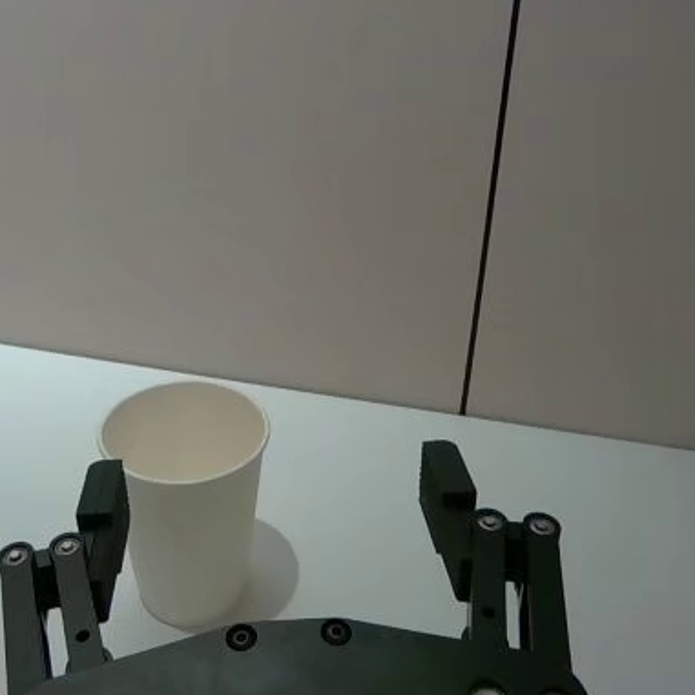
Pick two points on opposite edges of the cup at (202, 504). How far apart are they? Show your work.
Physical size ≈ 12.9 cm
Endpoints: (170, 383), (231, 608)
Size in the image = √((231 − 170)² + (608 − 383)²) = 233 px
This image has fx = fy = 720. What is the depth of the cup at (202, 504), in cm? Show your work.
Depth = focal length × physical size ÷ size in the image = 720 × 12.9 ÷ 233 = 39.9 cm
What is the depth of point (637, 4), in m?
0.424
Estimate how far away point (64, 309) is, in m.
0.642
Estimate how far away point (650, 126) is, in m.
0.448
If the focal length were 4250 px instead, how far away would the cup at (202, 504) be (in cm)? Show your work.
Depth = focal length × physical size ÷ size in the image = 4250 × 12.9 ÷ 233 = 235.3 cm
